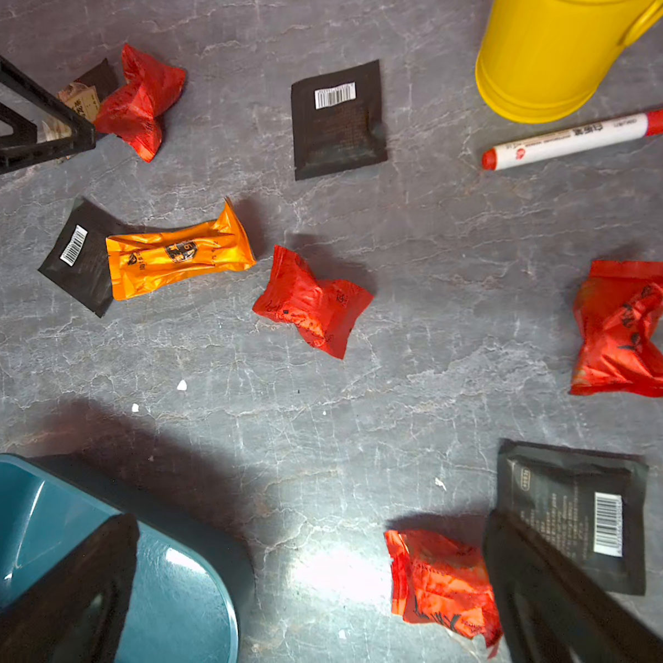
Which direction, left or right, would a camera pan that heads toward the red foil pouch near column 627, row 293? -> right
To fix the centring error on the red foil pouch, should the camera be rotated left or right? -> right
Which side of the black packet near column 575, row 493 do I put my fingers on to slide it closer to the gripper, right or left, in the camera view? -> right
